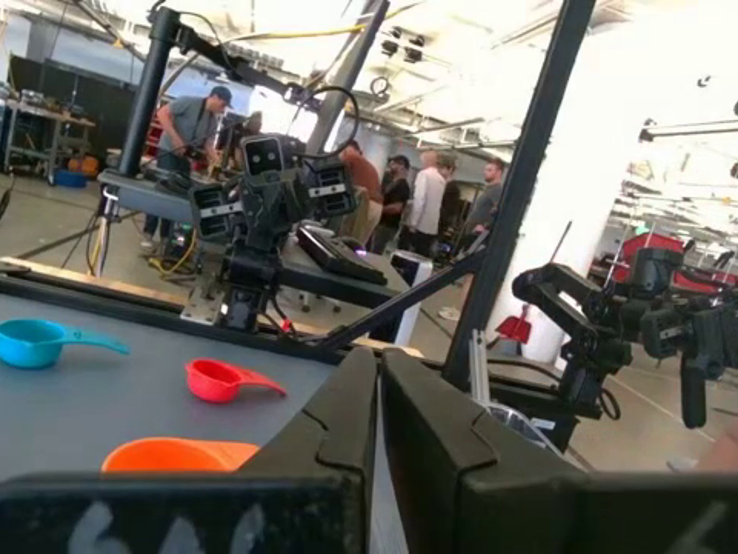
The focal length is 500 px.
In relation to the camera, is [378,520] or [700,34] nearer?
[378,520]

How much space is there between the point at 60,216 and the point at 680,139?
583.3 cm

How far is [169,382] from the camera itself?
544 millimetres

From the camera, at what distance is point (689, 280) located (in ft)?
2.654

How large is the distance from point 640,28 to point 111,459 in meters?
4.383

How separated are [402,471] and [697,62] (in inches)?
191.08

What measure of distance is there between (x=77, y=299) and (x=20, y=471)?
14.71 inches

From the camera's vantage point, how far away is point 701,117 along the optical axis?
441.5 centimetres

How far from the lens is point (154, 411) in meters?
0.479

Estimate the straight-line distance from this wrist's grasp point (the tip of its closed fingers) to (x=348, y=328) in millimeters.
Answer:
665

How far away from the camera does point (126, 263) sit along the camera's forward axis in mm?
3657

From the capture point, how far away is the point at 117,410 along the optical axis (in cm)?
46.1

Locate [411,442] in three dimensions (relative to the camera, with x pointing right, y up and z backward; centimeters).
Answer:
(0.6, -2.6, -7.9)

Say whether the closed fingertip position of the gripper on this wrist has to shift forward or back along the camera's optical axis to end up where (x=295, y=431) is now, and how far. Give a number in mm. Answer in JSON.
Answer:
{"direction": "back", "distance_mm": 42}

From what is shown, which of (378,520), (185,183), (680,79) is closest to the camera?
(378,520)

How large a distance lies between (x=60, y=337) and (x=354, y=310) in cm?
75.7

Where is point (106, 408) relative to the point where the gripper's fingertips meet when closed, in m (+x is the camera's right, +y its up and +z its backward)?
(-0.253, -0.106, -0.346)

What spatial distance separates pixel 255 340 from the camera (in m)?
0.724

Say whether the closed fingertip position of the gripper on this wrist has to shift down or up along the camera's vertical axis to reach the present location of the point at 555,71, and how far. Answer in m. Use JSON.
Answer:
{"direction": "up", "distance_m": 0.318}

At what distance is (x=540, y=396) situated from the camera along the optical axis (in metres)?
0.851

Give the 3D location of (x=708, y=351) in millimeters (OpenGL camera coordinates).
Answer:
(451, -100, -694)

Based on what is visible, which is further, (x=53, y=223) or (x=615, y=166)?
(x=53, y=223)

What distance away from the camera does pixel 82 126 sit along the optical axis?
4.713 metres

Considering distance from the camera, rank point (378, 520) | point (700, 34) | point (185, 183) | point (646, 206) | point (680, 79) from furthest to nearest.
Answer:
point (646, 206), point (680, 79), point (700, 34), point (185, 183), point (378, 520)

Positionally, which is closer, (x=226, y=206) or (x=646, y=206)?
(x=226, y=206)

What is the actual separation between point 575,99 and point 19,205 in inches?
198.74

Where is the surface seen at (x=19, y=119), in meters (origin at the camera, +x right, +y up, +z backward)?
(-3.403, 1.534, -4.578)
